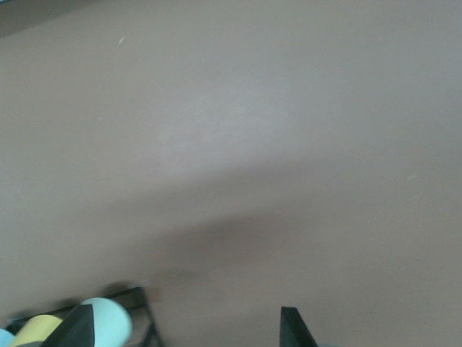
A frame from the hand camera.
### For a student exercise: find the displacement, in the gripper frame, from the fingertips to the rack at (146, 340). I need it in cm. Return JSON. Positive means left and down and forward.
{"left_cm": 7.8, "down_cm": 17.2, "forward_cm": 26.2}

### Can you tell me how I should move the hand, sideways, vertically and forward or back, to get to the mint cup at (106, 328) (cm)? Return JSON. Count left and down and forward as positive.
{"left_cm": 11.1, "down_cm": 11.9, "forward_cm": 19.9}

